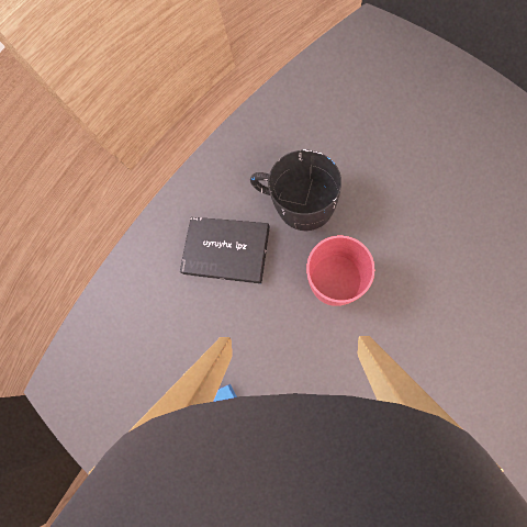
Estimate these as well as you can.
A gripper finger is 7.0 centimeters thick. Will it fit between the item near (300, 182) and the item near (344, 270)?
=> Nope.
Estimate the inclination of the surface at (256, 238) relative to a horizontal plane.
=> Approx. 0 deg.
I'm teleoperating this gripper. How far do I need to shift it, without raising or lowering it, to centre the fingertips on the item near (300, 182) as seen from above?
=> Approx. 17.8 centimeters.
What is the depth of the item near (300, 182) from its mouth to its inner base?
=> Approx. 6.5 centimeters.
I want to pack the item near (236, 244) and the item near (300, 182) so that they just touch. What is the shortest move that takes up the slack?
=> Approx. 1.7 centimeters.
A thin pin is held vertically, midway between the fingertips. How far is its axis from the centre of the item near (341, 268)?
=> Approx. 8.5 centimeters.
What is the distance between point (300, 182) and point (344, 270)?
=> Approx. 13.4 centimeters.
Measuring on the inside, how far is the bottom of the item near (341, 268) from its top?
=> Approx. 6.5 centimeters.
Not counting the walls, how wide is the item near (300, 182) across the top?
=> Approx. 8.1 centimeters.
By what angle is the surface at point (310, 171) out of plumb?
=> Approx. 6 deg.
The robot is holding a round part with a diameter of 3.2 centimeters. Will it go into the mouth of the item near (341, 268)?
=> Yep.
